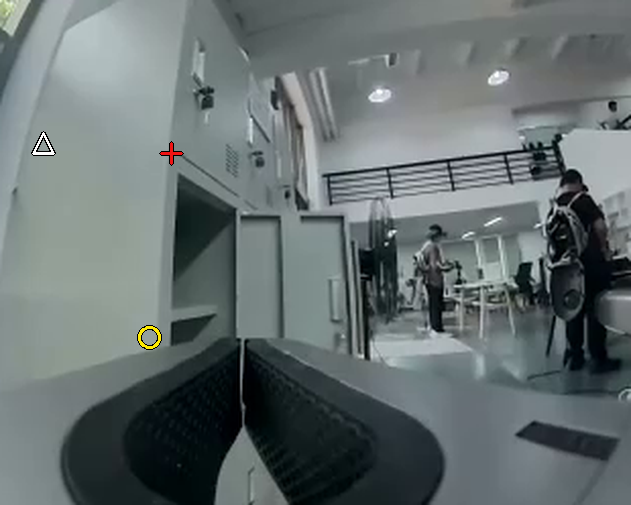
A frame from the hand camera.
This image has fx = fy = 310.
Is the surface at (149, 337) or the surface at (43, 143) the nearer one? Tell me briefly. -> The surface at (149, 337).
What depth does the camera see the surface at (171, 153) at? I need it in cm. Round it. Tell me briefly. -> Close to 40 centimetres.
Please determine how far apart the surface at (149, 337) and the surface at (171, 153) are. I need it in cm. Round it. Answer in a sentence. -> It comes to 26 centimetres.
